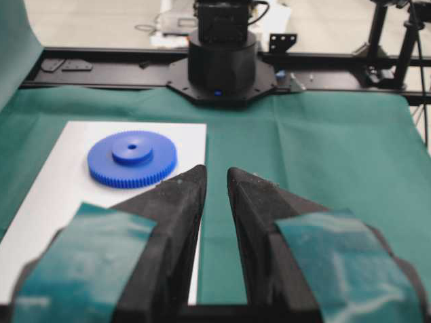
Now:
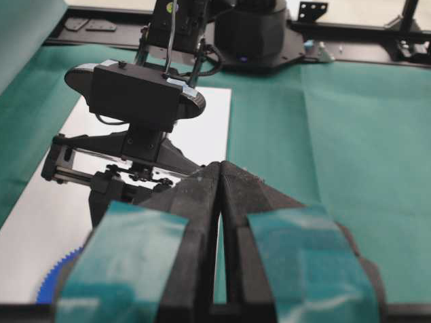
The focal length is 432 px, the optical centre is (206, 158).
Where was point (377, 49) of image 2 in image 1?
[346, 77]
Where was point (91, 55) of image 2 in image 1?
[69, 96]
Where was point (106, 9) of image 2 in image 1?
[82, 49]
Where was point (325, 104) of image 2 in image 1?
[298, 134]
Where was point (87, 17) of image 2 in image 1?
[63, 57]
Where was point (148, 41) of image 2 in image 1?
moved
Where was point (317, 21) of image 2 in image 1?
[287, 51]
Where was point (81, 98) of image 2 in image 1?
[58, 140]
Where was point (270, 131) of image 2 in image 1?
[246, 164]
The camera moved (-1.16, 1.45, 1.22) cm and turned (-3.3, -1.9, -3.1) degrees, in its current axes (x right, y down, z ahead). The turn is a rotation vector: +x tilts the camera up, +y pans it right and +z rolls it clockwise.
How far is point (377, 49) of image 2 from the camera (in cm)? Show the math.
Same point in image 1: (346, 77)
Lens distortion: small
Without the rotation = (346, 77) rotated by (3.3, 1.9, 3.1) degrees = (369, 58)
Parallax in y = 58 - 49 = 9 px, too small to triangulate
Estimated depth ≈ 85.5 cm
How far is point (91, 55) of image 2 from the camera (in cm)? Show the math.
Same point in image 1: (69, 96)
Lens distortion: small
Without the rotation = (69, 96) rotated by (3.3, 1.9, 3.1) degrees = (87, 64)
Parallax in y = 64 - 55 = 9 px, too small to triangulate
Estimated depth ≈ 77.0 cm
